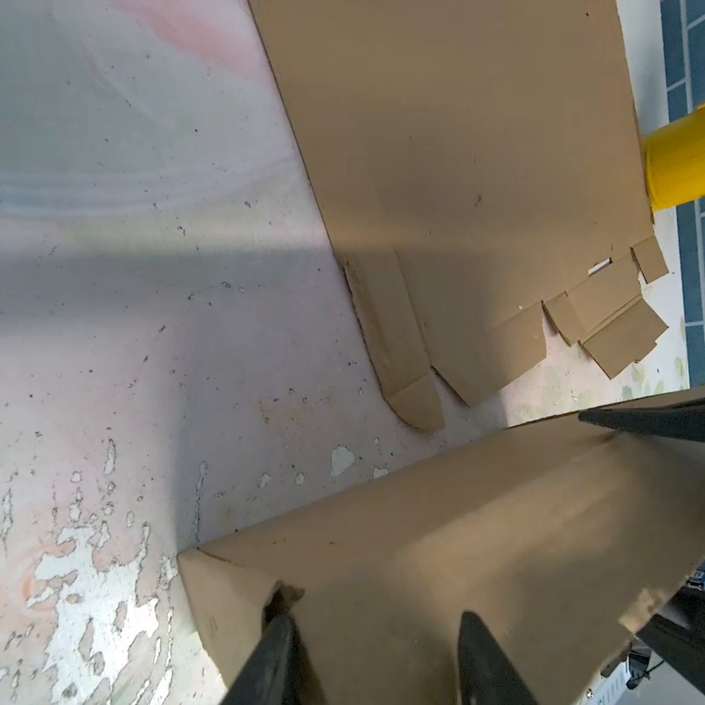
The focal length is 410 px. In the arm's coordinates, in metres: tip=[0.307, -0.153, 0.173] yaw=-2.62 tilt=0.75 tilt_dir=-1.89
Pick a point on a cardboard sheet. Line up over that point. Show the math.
Cardboard sheet: pixel (462, 112)
Where the gripper would land: (367, 633)
Error right in the picture ≈ 0.209 m
Error up in the picture ≈ 0.279 m
Picture right, in the arm's axes = (cos(yaw), sin(yaw)) = (cos(-2.62), sin(-2.62)) = (-0.867, -0.498)
Picture up, in the arm's axes = (-sin(yaw), cos(yaw)) = (0.498, -0.867)
Move = error right * picture right + error up * picture up = 0.209 * (-0.867, -0.498) + 0.279 * (0.498, -0.867) = (-0.042, -0.346) m
New position = tip + move = (0.307, -0.153) + (-0.042, -0.346) = (0.265, -0.499) m
Length of the move = sqrt((-0.042)^2 + (-0.346)^2) = 0.349 m
Lined up already (within 0.02 m)? 0.349 >= 0.02, so no
